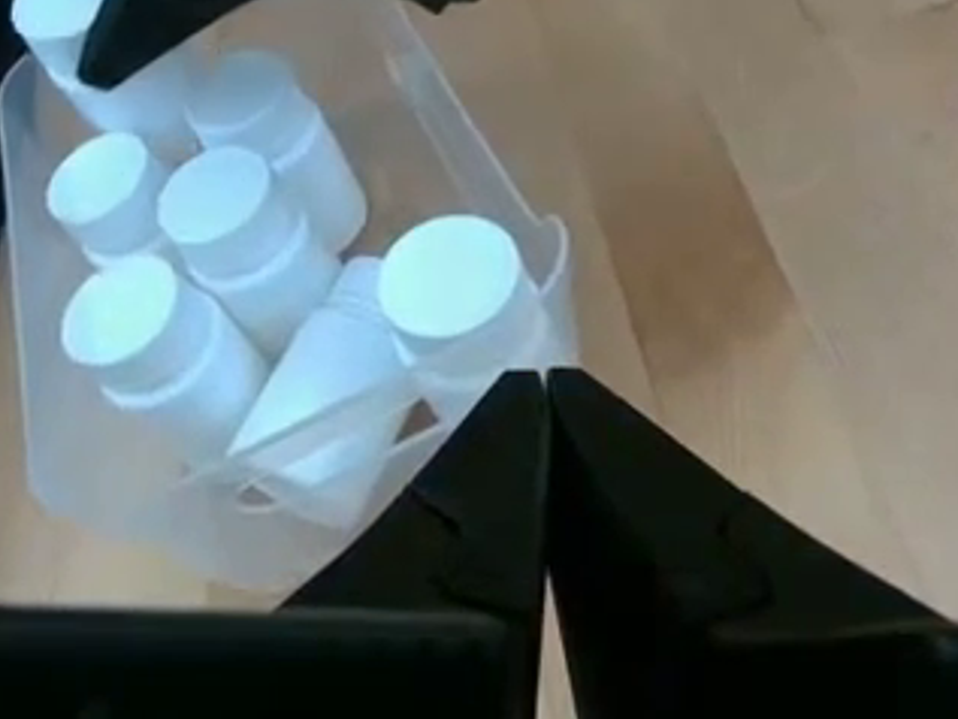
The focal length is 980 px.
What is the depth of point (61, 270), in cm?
30.4
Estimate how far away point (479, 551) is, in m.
0.066
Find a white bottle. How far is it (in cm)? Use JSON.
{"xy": [249, 113], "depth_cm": 29.8}
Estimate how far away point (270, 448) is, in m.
0.233
